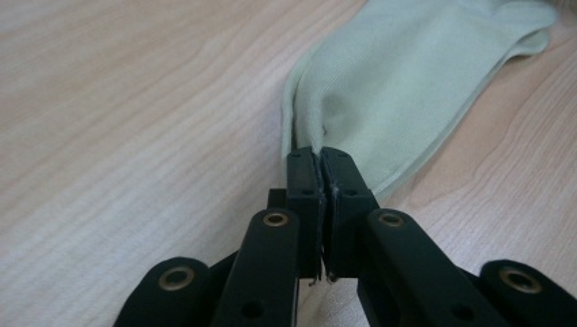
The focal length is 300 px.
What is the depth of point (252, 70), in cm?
15.2
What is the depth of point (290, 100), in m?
0.14
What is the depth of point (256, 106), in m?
0.14
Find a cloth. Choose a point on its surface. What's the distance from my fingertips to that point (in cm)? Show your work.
Where the fingertips would meet: at (313, 183), depth ~ 11.4 cm
Cloth: at (385, 85), depth ~ 13.7 cm
Forward = object depth - fingertip depth = 13.7 - 11.4 = 2.3 cm
Right of the fingertips ~ 3.6 cm
Down from the fingertips ~ -4.4 cm
Distance = sqrt(forward**2 + right**2 + down**2) = sqrt(2.3**2 + 3.6**2 + (-4.4)**2) = 6.1 cm
